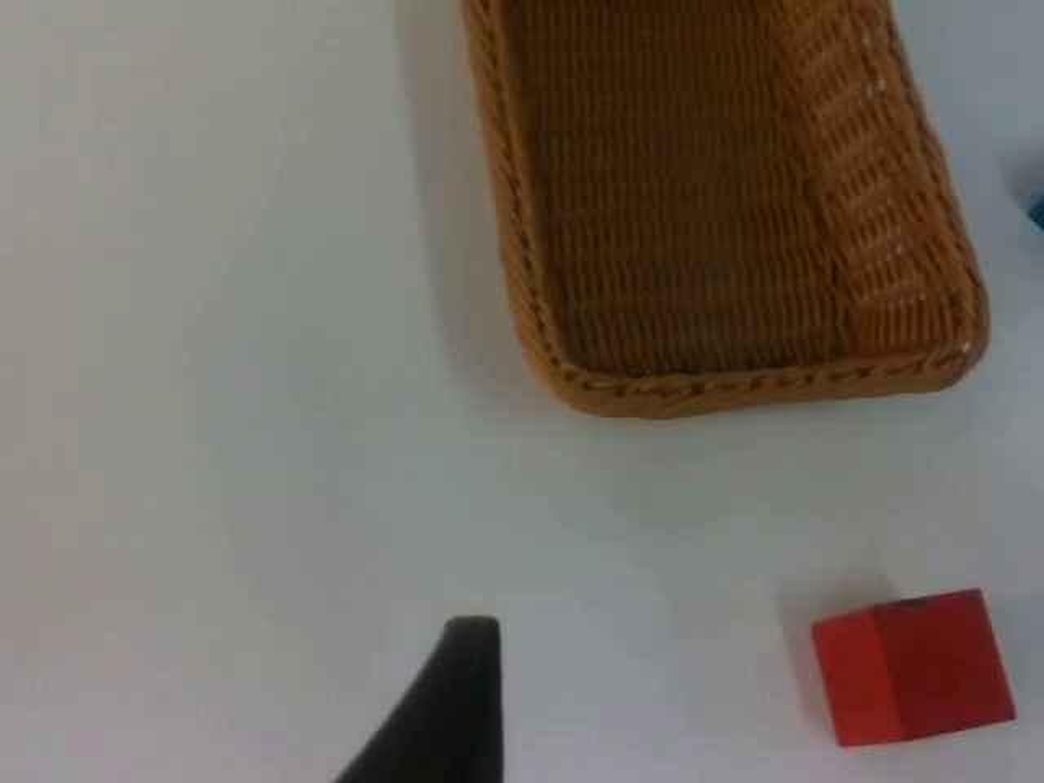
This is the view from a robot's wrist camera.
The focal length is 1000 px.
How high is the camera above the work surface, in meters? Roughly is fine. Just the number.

0.39

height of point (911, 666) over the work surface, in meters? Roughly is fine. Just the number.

0.05

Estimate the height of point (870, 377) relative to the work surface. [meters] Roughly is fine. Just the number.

0.07

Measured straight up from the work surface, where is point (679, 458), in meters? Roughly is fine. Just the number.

0.00

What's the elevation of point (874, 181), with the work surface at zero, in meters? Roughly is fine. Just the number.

0.04

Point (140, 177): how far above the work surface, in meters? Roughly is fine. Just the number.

0.00

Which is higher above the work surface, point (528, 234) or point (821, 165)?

point (528, 234)

